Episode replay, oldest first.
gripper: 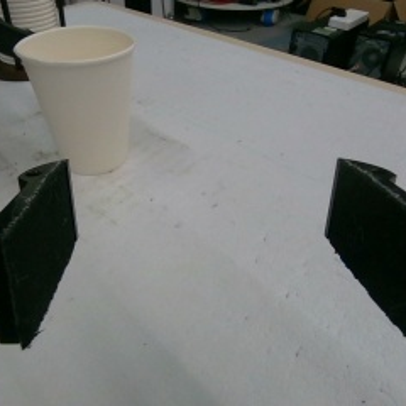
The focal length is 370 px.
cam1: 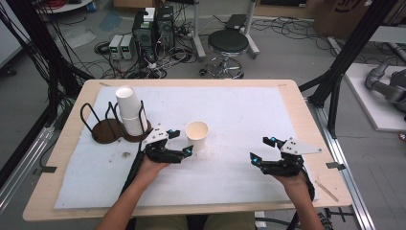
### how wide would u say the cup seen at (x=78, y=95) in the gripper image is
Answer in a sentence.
The cup seen at (x=78, y=95) in the gripper image has a width of 6.5 cm.

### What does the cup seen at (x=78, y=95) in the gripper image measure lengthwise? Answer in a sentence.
End to end, the cup seen at (x=78, y=95) in the gripper image spans about 10.5 cm.

